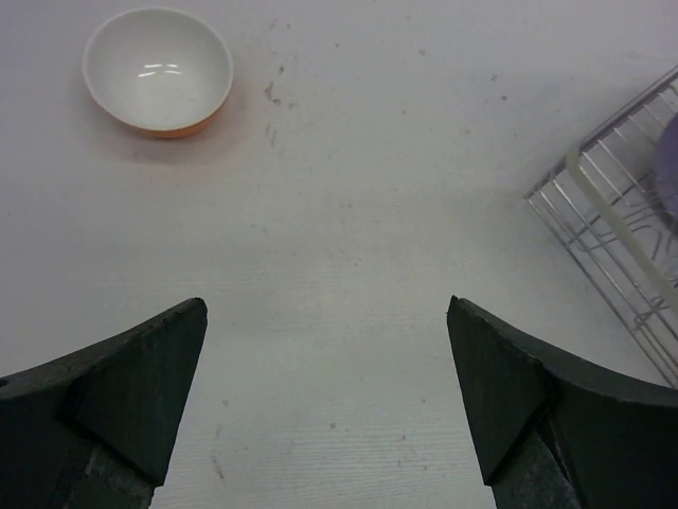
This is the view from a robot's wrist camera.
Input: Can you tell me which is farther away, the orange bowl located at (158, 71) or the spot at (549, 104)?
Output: spot at (549, 104)
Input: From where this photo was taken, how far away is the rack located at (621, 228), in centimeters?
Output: 33.1
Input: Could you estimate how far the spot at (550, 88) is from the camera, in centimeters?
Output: 49.0
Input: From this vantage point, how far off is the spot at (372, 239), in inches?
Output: 15.7
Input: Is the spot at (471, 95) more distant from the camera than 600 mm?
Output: No
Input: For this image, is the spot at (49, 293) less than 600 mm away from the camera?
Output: Yes
